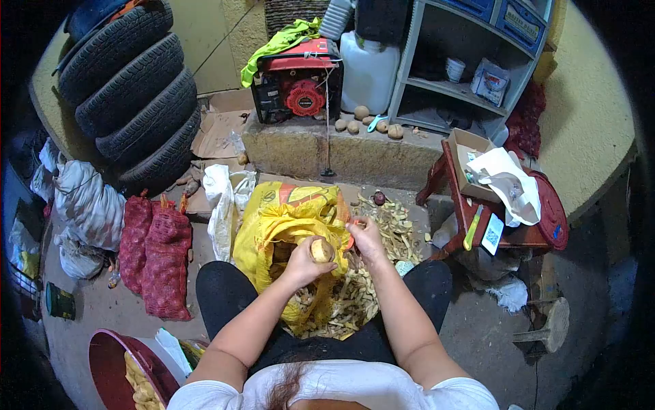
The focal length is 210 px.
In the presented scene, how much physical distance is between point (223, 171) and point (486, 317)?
1.43 metres

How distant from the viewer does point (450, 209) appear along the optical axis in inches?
41.58

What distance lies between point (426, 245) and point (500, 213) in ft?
1.46

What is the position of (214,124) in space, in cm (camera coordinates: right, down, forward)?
(-70.4, -53.9, 113.8)

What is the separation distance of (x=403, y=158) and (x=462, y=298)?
74.8 cm

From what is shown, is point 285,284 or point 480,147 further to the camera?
point 480,147

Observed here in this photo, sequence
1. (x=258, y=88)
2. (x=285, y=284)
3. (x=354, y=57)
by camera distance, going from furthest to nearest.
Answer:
(x=258, y=88), (x=354, y=57), (x=285, y=284)

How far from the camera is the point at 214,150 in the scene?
3.386ft

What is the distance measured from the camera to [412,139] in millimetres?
840

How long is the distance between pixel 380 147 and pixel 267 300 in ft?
2.50

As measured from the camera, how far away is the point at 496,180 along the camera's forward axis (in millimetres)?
526

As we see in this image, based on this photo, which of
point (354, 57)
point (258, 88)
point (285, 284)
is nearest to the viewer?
point (285, 284)

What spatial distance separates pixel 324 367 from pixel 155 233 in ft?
3.15

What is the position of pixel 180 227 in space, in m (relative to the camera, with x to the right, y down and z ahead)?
(-0.687, 0.092, 0.828)

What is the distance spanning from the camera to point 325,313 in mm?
701

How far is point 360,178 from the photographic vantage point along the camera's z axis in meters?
1.07

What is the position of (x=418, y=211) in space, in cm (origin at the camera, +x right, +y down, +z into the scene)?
(49.5, 1.5, 103.2)

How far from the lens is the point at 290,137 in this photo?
2.885 feet

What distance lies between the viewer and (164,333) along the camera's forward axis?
0.46 metres

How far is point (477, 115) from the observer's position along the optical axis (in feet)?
2.65

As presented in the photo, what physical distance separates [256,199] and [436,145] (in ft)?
2.74

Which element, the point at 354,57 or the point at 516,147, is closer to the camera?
the point at 354,57

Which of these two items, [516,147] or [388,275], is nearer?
[388,275]
